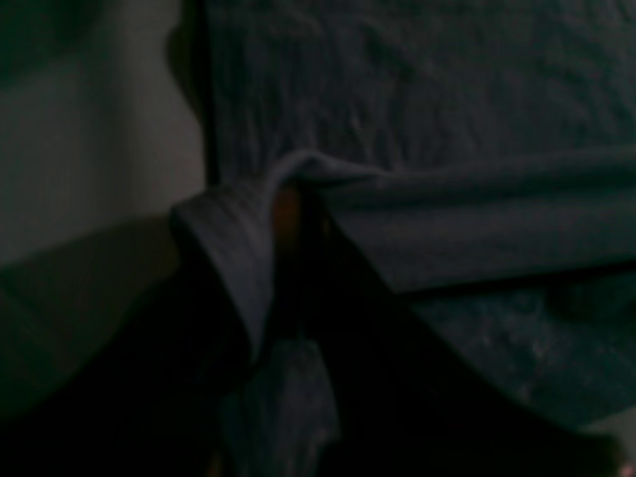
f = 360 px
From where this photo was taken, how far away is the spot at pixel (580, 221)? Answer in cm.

16.8

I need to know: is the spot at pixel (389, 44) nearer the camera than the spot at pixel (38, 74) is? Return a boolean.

False

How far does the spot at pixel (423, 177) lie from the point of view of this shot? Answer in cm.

15.1

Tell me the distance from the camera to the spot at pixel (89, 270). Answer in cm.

12.7

